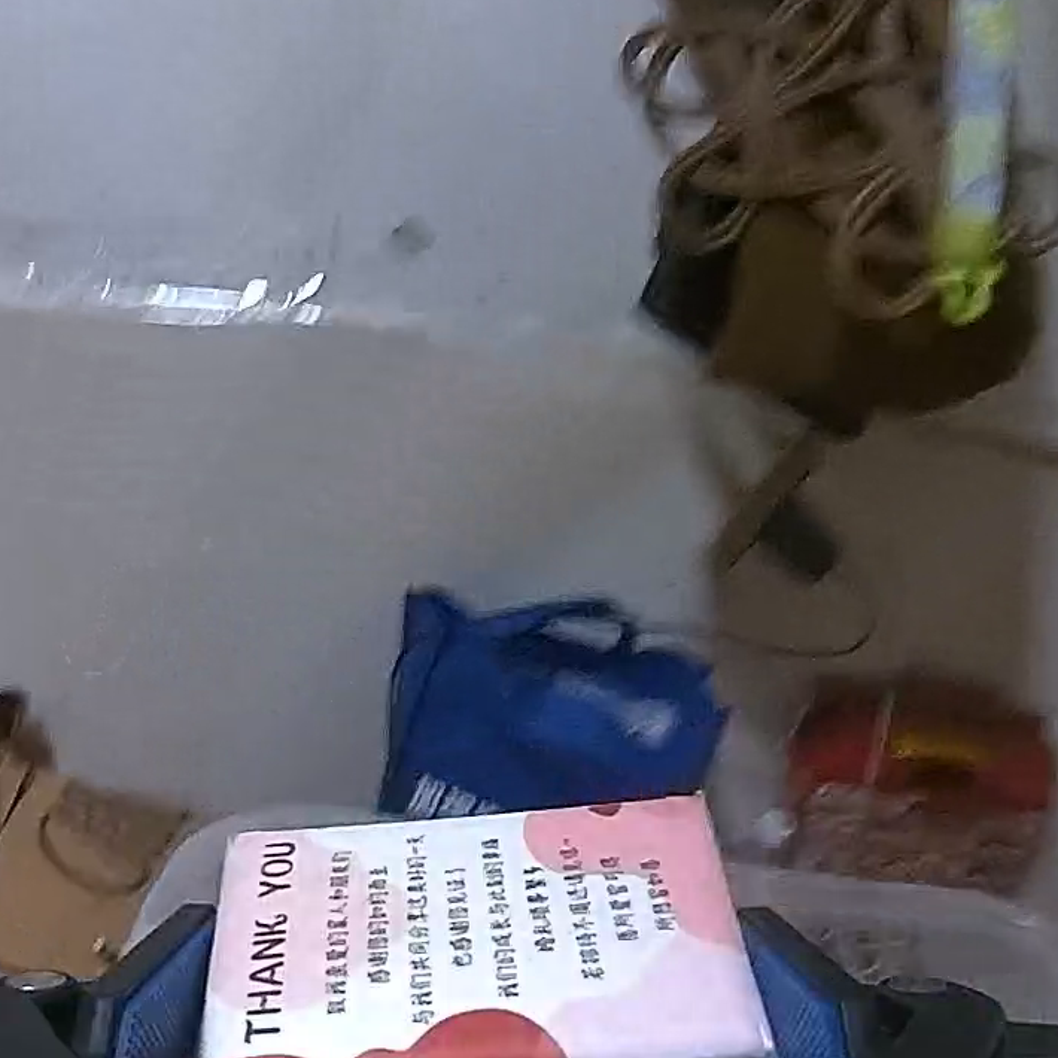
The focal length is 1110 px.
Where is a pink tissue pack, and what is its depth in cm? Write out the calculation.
Position in the image: (471, 999)
Edge pixels: (204, 1020), (751, 976)
Apparent span = sqrt((751 - 204)^2 + (1020 - 976)^2) = 549 px
Actual span: about 6.4 cm
Distance from the camera = focal length * actual span / apparent span = 1110 * 6.4 / 549 = 12.9 cm
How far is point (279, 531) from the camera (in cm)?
90.0
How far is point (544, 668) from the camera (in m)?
0.872
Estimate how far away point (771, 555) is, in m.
0.896
